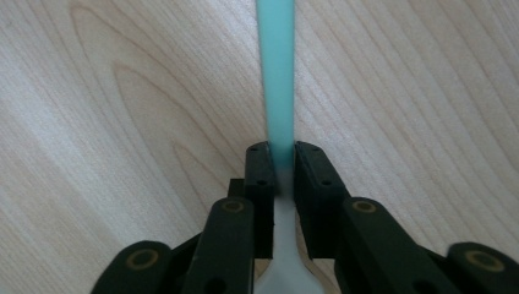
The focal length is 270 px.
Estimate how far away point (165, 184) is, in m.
0.11
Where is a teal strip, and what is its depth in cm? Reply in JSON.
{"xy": [276, 65], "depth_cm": 10.2}
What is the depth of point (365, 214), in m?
0.07
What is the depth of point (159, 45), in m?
0.10
